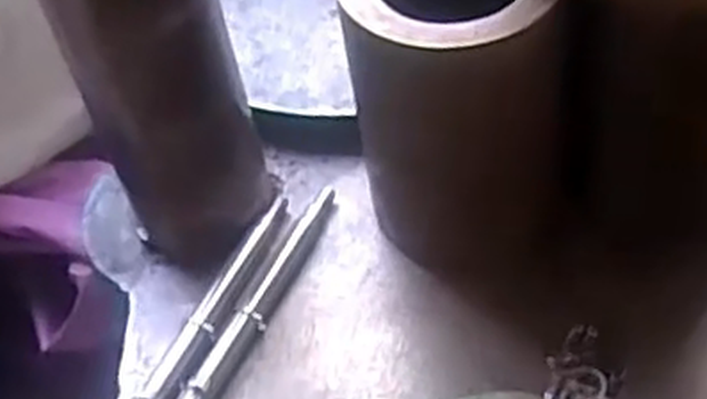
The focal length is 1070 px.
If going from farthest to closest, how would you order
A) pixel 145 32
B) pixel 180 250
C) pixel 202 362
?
pixel 180 250 > pixel 202 362 > pixel 145 32

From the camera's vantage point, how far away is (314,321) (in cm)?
46.9

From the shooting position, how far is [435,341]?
459 millimetres

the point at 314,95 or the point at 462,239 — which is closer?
the point at 462,239

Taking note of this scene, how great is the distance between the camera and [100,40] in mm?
404

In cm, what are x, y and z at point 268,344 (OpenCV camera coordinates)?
(-3.6, 6.2, 46.2)

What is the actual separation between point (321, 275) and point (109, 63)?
0.136 metres

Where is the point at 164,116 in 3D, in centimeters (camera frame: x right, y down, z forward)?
(-7.6, -3.4, 44.0)

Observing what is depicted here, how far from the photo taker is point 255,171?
19.68 inches

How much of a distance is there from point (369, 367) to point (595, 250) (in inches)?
4.29

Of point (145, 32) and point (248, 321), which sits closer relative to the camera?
point (145, 32)

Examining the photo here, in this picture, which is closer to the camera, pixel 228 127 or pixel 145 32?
pixel 145 32

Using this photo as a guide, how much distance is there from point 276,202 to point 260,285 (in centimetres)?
5.0

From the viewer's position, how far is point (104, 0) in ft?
1.284

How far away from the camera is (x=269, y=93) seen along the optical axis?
1.744 ft

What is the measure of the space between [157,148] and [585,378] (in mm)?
198

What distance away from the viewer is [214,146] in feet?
1.527

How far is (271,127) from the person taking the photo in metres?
0.538

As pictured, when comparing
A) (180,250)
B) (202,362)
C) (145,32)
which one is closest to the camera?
(145,32)

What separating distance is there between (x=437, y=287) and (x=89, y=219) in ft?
0.570

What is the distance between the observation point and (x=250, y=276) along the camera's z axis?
0.479 meters

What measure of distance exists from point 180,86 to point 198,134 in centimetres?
2.8

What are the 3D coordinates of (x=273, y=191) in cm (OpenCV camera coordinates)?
(-3.8, -0.4, 51.4)
